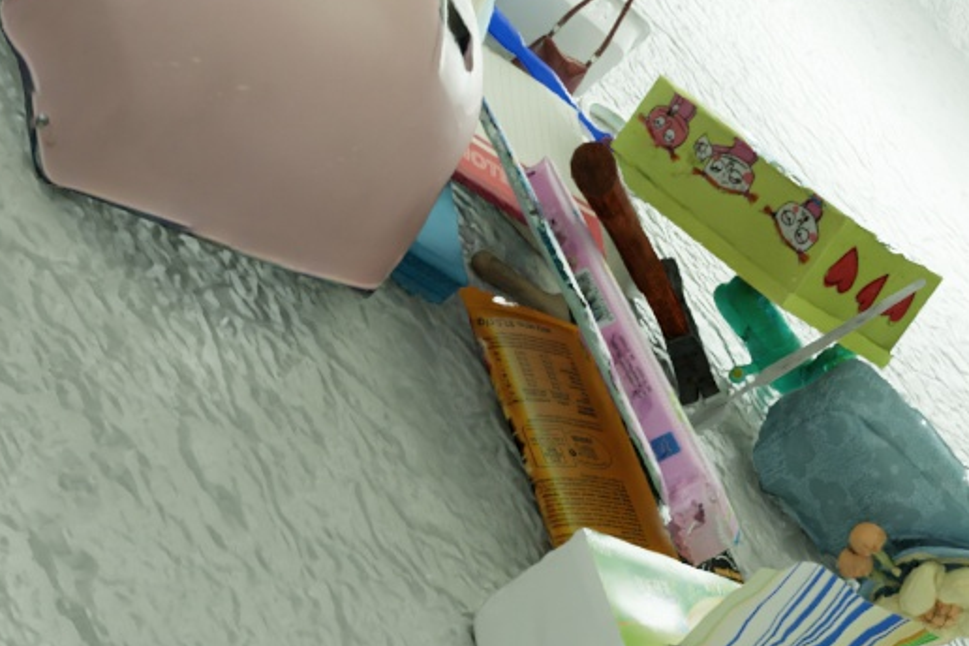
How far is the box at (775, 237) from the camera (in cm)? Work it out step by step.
Edges: (626, 121), (908, 325)
True span across the line of sight ~ 23.0 cm
Span in the image = sqrt((908 - 626)**2 + (325 - 121)**2) = 348 px
Focal length ~ 1720 px
Depth = focal length * true span / span in the image = 1720 * 23.0 / 348 = 113.7 cm
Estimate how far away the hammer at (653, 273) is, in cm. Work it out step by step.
Edges: (585, 142), (708, 396)
True span across the line of sight ~ 16.5 cm
Span in the image = sqrt((708 - 585)**2 + (396 - 142)**2) = 282 px
Depth = focal length * true span / span in the image = 1720 * 16.5 / 282 = 100.6 cm
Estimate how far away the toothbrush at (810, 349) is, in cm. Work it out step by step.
Edges: (690, 422), (919, 280)
True span across the line of sight ~ 16.3 cm
Span in the image = sqrt((919 - 690)**2 + (422 - 280)**2) = 269 px
Depth = focal length * true span / span in the image = 1720 * 16.3 / 269 = 104.2 cm
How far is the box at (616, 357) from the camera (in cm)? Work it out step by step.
Edges: (492, 96), (706, 563)
True span across the line of sight ~ 26.4 cm
Span in the image = sqrt((706 - 492)**2 + (563 - 96)**2) = 514 px
Depth = focal length * true span / span in the image = 1720 * 26.4 / 514 = 88.3 cm
